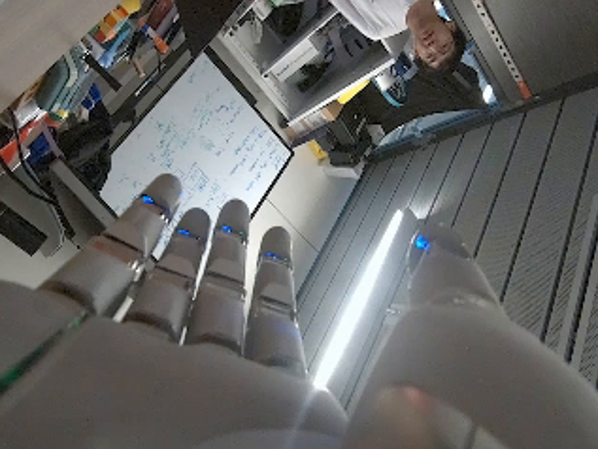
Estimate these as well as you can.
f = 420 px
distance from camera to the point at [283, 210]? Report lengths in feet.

9.3

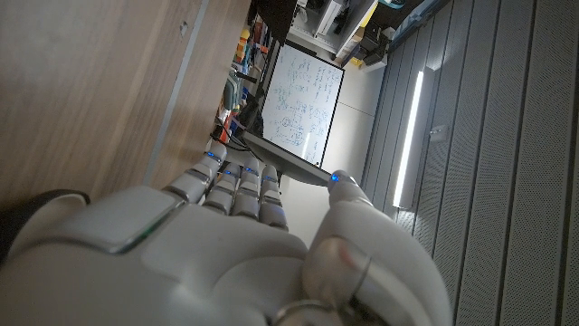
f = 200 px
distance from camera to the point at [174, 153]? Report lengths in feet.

1.0

